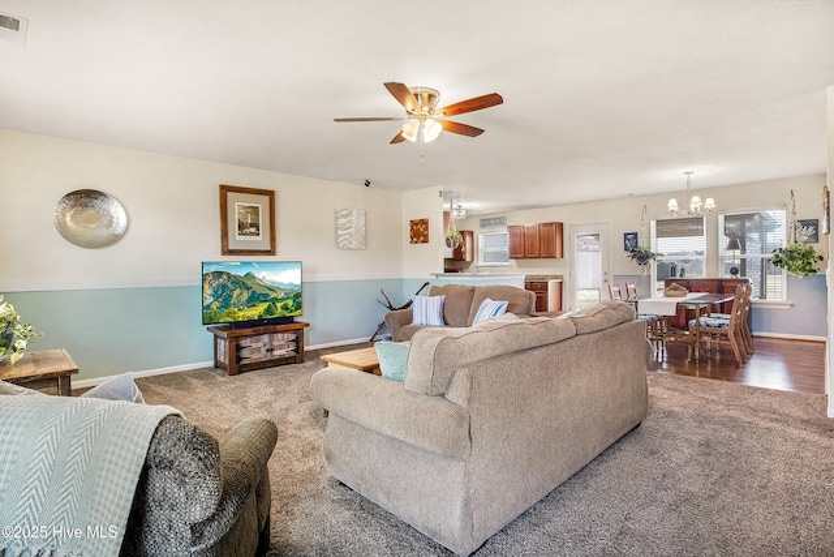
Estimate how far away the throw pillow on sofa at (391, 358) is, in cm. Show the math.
Endpoints: (391, 341), (391, 379)
True size ≈ 17.9 cm
Apparent size = 379 - 341 = 38 px
Focal length ≈ 420 px
Distance = focal length * true size / apparent size = 420 * 17.9 / 38 = 197.8 cm
